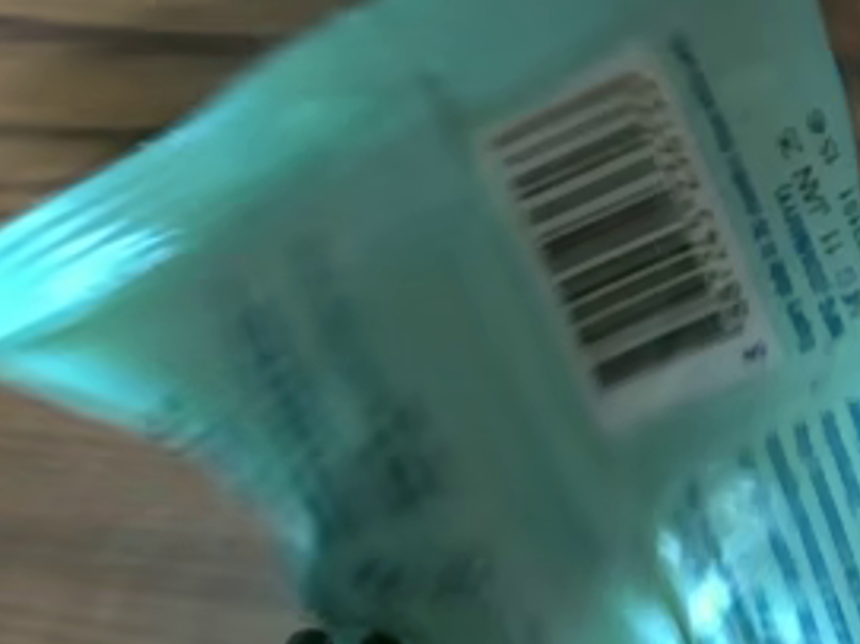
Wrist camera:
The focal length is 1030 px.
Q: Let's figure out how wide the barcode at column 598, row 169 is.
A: 0.016 meters
